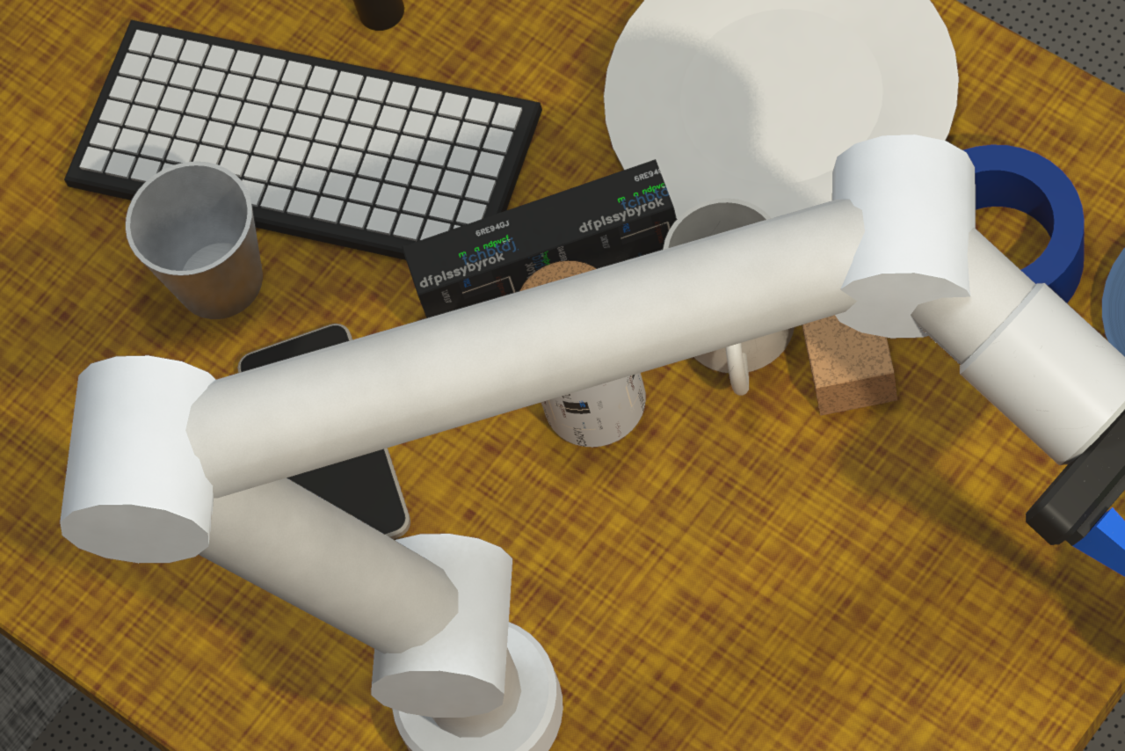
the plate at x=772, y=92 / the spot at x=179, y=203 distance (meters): 0.40
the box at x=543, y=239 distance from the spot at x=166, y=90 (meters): 0.33
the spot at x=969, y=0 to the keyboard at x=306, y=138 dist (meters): 1.22
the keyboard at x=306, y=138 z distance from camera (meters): 2.24
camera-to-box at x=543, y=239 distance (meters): 2.09
